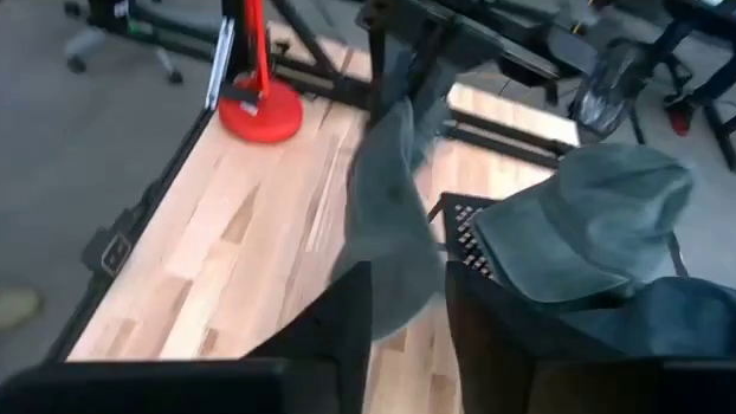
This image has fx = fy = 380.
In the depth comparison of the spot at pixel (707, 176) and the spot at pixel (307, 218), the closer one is the spot at pixel (307, 218).
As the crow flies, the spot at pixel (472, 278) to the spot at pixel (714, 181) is 328 cm.
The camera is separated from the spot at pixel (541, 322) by 7 cm.
